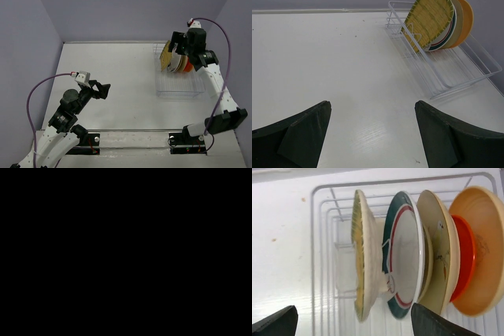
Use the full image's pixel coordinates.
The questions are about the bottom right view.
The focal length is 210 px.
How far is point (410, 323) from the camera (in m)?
0.43
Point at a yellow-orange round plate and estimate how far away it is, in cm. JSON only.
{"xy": [487, 243], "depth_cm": 27.1}
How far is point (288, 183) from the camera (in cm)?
48.7
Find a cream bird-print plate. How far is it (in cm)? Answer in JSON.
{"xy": [440, 253], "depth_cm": 30.6}
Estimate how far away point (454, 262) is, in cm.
24.4
